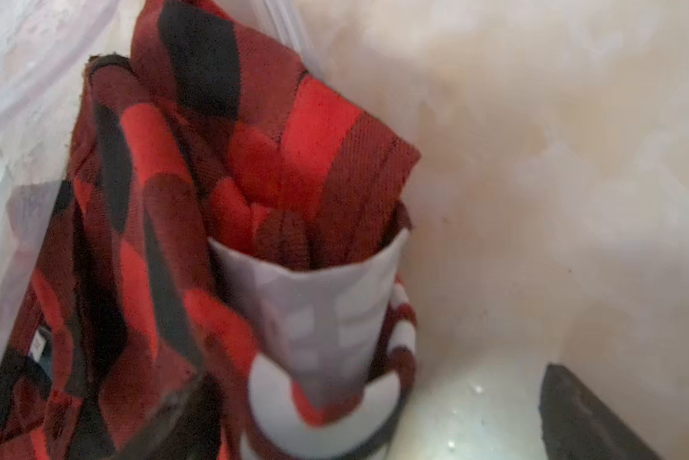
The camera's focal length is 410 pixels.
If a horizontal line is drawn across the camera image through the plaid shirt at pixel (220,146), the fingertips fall below it.
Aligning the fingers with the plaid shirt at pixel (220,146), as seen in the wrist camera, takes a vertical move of 0.038 metres up.
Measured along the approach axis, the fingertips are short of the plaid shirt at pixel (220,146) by 0.055 metres.
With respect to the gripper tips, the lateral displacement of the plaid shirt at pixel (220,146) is 0.049 metres to the left.
